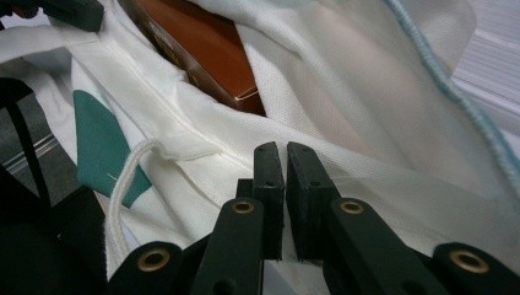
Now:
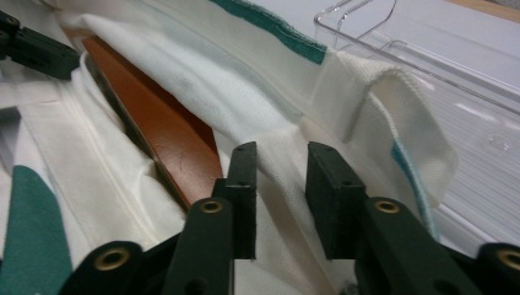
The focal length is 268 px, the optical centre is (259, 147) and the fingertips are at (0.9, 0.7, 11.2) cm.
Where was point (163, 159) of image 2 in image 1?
[198, 59]
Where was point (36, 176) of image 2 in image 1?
[91, 97]
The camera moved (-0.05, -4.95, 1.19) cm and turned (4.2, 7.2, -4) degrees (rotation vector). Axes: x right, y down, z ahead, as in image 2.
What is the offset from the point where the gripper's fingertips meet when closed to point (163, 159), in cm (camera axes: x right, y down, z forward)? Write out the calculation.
In image 1: (198, 59)
Lens distortion: small
Without the rotation = (198, 59) rotated by (-4.2, -7.2, 4) degrees = (169, 72)
Shift in y = 72 - 159 = -87 px
Pixels from centre = 72 - 147 = -75 px
Depth = (focal length * move down - pixels from centre * move ahead) / shift = (268 * (-4.95) - (-75) * 1.19) / (-87) = (-1326.6 - (-89.25)) / (-87) = -1237.35 / (-87) = 14.2 cm
Right of the camera = (x - centre x) * depth / focal length = (163 - 259) * 14.2 / 268 = -5.1 cm
Down from the camera = (y - centre y) * depth / focal length = (159 - 147) * 14.2 / 268 = 0.6 cm
Offset = (right, down, depth) - fingertips = (-5.1, 0.6, 14.2) - (0.9, 0.7, 11.2) = (-6.0, -0.1, 3.0) cm
Would the fingertips close on that exact spot? no
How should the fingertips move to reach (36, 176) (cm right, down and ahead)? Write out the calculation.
In image 1: (91, 97)
Lens distortion: small
Without the rotation = (91, 97) rotated by (-4.2, -7.2, 4) degrees = (46, 100)
Shift in y = 100 - 176 = -76 px
Pixels from centre = 100 - 147 = -47 px
Depth = (focal length * move down - pixels from centre * move ahead) / shift = (268 * (-4.95) - (-47) * 1.19) / (-76) = (-1326.6 - (-55.93)) / (-76) = -1270.67 / (-76) = 16.7 cm
Right of the camera ~ -14.1 cm
Down from the camera ~ 1.8 cm
Offset = (right, down, depth) - fingertips = (-14.1, 1.8, 16.7) - (0.9, 0.7, 11.2) = (-15.0, 1.1, 5.5) cm
Would the fingertips close on that exact spot? no
